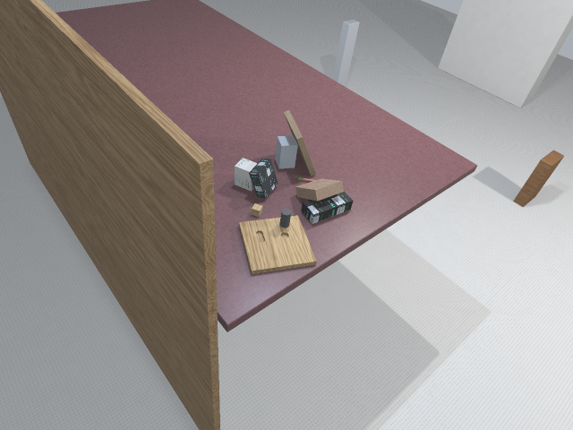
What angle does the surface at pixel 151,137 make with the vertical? 0 deg
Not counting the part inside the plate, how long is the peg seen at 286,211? 4.6 centimeters
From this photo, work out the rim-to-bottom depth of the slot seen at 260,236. 0.6 centimeters
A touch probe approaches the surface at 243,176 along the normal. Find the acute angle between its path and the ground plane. 0 deg
